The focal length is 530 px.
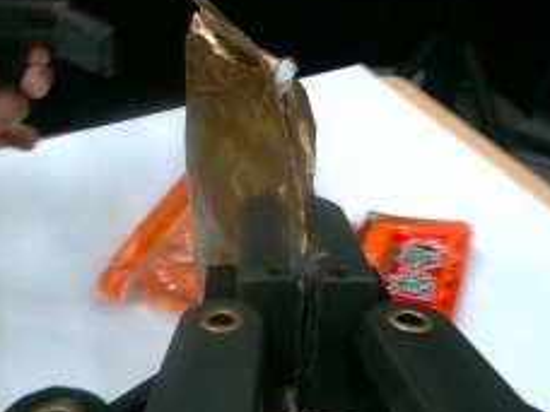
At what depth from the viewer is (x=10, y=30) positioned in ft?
0.848

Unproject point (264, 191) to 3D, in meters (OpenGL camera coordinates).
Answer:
(-0.003, 0.003, -0.115)

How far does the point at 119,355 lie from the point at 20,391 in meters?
0.070

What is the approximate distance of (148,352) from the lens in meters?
0.372

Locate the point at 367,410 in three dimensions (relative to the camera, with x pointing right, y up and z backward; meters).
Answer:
(0.013, -0.030, -0.078)

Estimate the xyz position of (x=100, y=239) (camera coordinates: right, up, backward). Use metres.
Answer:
(-0.157, -0.030, -0.457)

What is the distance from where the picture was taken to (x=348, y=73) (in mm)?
690

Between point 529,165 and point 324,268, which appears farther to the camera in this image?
point 529,165

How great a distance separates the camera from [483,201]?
50.4 cm

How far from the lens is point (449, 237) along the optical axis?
443mm

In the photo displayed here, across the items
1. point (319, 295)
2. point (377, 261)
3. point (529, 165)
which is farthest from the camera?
point (529, 165)

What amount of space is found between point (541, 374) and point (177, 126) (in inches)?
16.67

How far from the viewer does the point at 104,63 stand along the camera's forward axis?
0.255 meters

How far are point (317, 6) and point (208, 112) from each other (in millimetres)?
1385

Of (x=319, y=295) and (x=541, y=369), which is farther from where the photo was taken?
(x=541, y=369)

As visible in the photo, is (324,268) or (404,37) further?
(404,37)

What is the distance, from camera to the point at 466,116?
1673mm

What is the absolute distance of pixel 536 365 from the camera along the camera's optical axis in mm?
375

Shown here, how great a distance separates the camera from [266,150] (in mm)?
111

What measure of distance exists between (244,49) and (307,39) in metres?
1.415

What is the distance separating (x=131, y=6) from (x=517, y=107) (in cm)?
111.1

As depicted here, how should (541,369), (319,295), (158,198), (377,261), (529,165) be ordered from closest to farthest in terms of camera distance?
(319,295) → (541,369) → (377,261) → (158,198) → (529,165)

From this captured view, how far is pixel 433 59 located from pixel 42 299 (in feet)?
4.820
